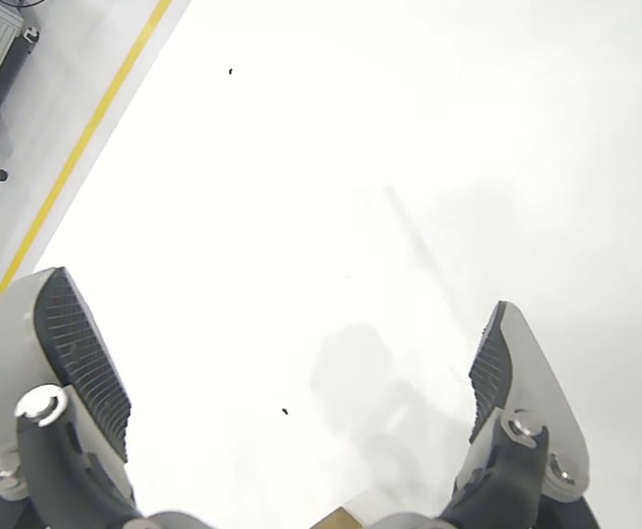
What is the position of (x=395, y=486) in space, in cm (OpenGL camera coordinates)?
(3.5, -10.3, -18.5)

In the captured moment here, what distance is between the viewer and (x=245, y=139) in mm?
275

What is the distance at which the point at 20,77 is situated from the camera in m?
2.529

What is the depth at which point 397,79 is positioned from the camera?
0.228 m

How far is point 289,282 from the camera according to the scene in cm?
23.6

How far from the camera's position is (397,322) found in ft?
0.659

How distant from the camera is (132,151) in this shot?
33.5 cm

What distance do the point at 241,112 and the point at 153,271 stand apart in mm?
130

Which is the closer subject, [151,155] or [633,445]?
[633,445]

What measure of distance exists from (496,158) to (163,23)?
1994mm

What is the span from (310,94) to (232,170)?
7.0 cm

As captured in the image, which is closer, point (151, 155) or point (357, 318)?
point (357, 318)

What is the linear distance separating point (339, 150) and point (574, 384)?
0.162 m

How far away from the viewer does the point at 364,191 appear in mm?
224

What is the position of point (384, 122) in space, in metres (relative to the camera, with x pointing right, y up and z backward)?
(0.034, 0.076, -0.227)

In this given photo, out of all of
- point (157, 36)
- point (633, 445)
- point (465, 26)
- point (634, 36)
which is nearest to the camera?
point (633, 445)

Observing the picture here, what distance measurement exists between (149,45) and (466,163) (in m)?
1.995

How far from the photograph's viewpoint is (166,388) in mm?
266

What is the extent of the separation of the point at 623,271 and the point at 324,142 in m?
0.159

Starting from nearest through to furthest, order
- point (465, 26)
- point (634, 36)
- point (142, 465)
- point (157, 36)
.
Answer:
1. point (634, 36)
2. point (465, 26)
3. point (142, 465)
4. point (157, 36)

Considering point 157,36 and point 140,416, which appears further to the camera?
point 157,36

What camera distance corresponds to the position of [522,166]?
0.188m

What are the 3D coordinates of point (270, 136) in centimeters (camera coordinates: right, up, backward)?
(-3.2, 8.2, -26.5)
